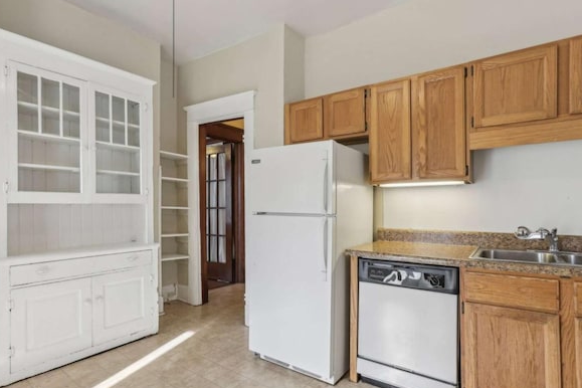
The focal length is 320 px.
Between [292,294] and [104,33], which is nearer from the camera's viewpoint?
[292,294]

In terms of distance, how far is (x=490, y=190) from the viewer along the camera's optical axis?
7.79 ft

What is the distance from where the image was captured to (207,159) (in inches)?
218

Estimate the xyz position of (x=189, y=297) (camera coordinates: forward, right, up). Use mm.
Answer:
(4023, -1258, -1286)

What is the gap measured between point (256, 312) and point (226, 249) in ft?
8.64

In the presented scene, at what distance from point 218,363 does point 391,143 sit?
7.19ft

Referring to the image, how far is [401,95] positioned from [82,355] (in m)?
3.20

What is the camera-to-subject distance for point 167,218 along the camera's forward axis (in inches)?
161

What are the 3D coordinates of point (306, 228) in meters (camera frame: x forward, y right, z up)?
(2.31, 0.11, -0.25)

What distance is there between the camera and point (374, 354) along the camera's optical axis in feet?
7.12

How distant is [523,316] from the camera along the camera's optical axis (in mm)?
1695

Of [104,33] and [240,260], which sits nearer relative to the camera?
[104,33]

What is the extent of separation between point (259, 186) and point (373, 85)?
4.03 ft

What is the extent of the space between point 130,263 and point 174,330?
0.83 m

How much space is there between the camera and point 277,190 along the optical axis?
2474mm

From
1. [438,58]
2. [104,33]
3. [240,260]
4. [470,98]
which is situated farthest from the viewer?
[240,260]

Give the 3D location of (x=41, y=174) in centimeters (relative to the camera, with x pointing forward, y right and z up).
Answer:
(267, -201, 16)

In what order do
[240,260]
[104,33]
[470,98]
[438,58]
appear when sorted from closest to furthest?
1. [470,98]
2. [438,58]
3. [104,33]
4. [240,260]

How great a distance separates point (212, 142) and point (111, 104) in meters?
2.38

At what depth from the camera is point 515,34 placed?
2.31 meters

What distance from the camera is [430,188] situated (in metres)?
2.63

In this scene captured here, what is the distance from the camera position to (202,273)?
4042 millimetres

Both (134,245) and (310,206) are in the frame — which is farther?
(134,245)
